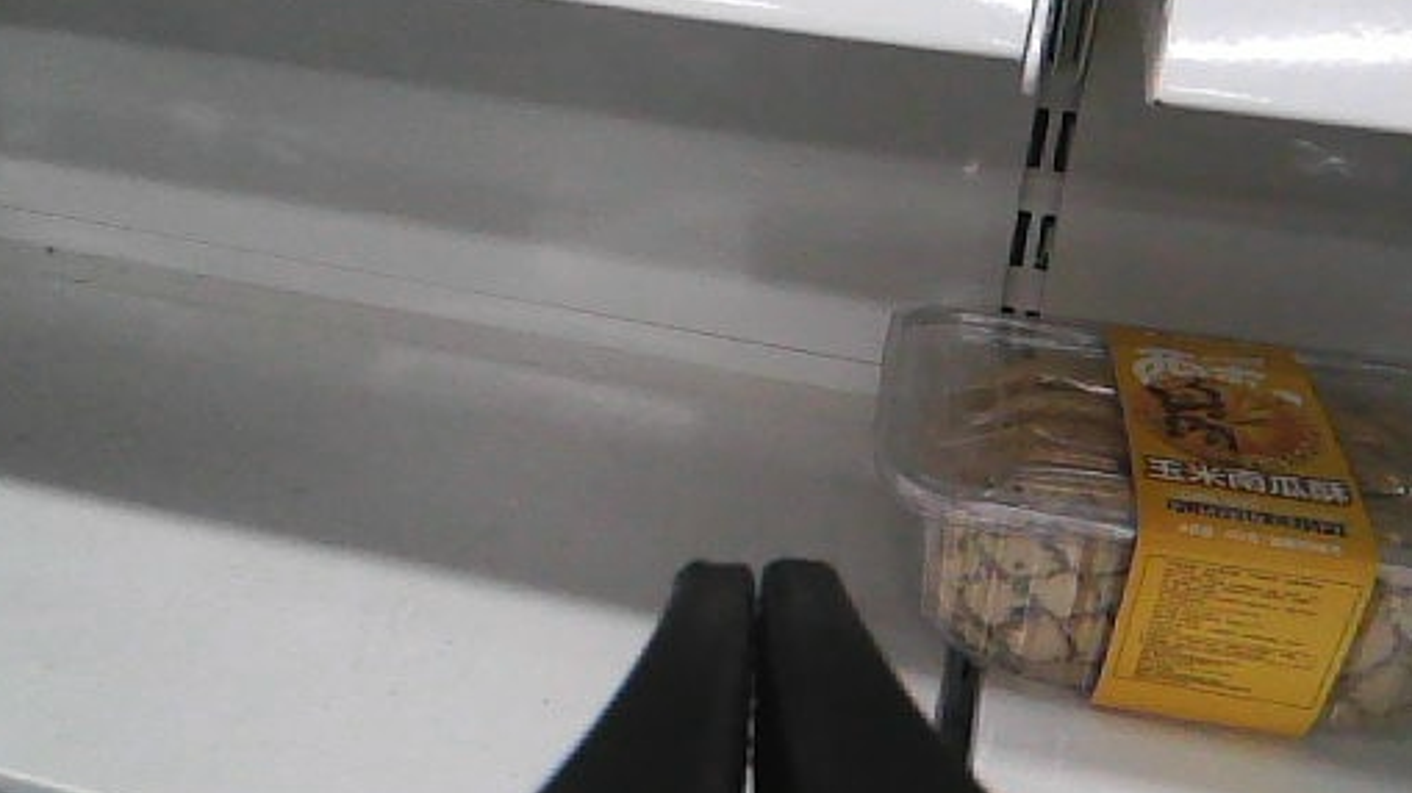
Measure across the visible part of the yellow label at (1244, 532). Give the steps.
Actual span ~ 7.3 cm
Opposite edges: (1138, 527), (1370, 538)
Apparent span = sqrt((1370 - 1138)**2 + (538 - 527)**2) = 232 px
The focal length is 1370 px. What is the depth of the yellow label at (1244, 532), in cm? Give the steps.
Depth = focal length * actual span / apparent span = 1370 * 7.3 / 232 = 43.1 cm
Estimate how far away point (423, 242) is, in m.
0.73
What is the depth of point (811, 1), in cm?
25.4
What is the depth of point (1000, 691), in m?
0.50
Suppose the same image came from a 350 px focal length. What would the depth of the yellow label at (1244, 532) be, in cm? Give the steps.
Depth = focal length * actual span / apparent span = 350 * 7.3 / 232 = 11.0 cm
